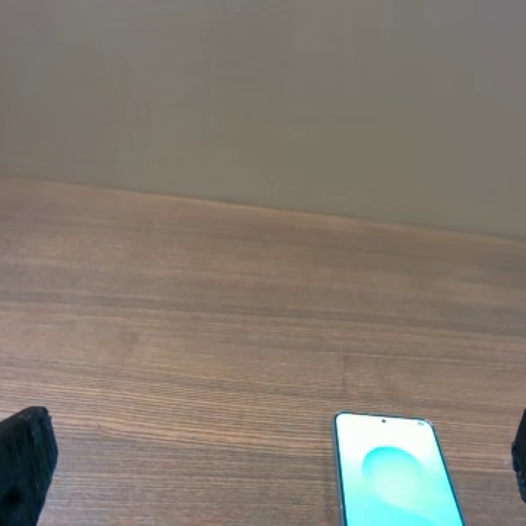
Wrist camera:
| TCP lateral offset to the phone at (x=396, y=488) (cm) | 6 right |
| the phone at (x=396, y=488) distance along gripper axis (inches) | 5 |
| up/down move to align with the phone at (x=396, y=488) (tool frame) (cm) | 17 down |
